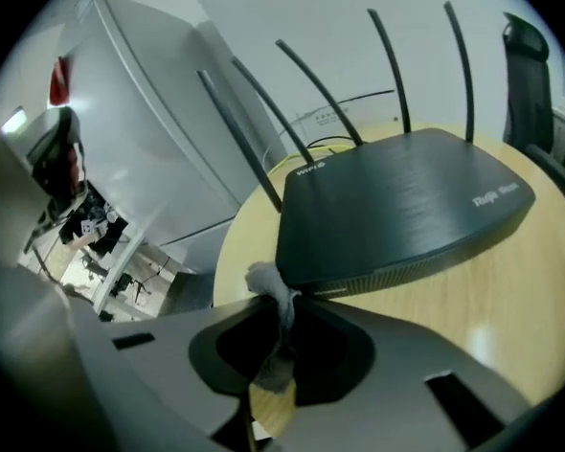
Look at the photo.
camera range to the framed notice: not in frame
router position in the image: (403, 208)
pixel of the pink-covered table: not in the image
